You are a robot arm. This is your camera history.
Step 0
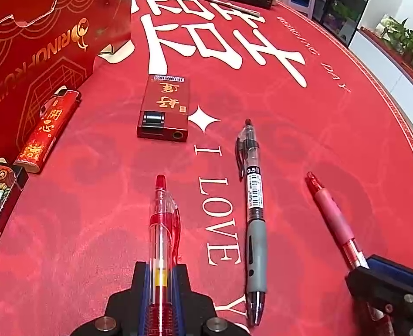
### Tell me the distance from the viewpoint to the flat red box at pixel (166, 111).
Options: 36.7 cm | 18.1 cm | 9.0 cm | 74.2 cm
18.1 cm

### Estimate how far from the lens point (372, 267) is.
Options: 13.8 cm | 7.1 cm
13.8 cm

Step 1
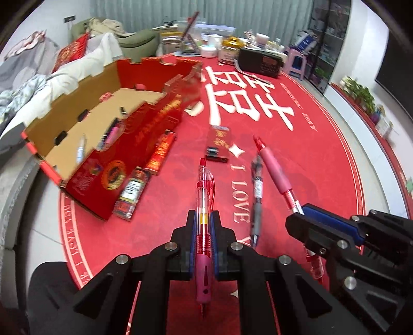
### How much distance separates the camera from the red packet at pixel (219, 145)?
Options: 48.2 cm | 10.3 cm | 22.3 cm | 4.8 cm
22.3 cm

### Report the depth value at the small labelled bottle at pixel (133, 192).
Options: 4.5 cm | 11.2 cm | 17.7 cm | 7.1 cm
17.7 cm

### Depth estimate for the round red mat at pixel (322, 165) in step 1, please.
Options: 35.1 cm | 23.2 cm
23.2 cm

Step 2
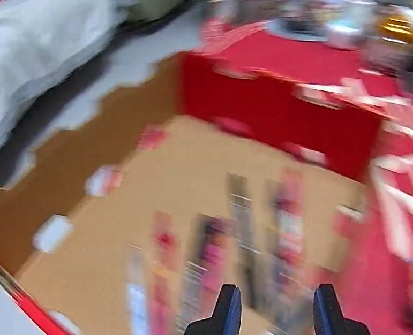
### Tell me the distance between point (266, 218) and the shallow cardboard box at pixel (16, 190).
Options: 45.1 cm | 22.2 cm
22.2 cm

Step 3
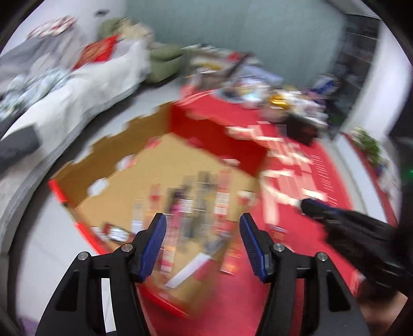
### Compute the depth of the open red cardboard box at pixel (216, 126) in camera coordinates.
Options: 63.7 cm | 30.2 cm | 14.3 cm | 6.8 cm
30.2 cm

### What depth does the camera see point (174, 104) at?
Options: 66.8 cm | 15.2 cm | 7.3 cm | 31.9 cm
31.9 cm

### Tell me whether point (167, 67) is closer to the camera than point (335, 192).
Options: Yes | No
No

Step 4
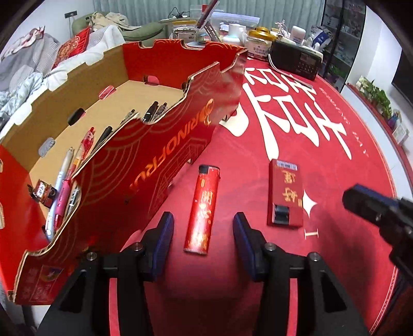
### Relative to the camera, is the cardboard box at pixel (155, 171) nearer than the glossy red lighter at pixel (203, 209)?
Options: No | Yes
Yes

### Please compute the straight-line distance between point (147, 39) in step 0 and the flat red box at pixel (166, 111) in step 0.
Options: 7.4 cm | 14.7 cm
14.7 cm

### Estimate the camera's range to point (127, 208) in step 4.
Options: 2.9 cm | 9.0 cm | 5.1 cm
9.0 cm

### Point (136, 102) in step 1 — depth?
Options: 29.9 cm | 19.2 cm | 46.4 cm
29.9 cm

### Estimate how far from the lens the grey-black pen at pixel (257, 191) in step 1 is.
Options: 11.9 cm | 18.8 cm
18.8 cm

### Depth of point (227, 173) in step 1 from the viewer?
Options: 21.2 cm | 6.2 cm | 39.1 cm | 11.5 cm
21.2 cm

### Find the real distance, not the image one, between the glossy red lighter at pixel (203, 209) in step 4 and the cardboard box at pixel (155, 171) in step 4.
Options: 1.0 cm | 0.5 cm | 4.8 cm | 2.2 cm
4.8 cm

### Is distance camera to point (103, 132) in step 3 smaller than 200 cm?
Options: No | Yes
Yes

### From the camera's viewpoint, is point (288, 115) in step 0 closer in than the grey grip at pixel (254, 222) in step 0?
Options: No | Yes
No

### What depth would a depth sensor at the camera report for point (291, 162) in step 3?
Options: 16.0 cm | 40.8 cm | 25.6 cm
40.8 cm

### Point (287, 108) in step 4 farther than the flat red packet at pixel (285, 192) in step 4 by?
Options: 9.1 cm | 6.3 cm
9.1 cm

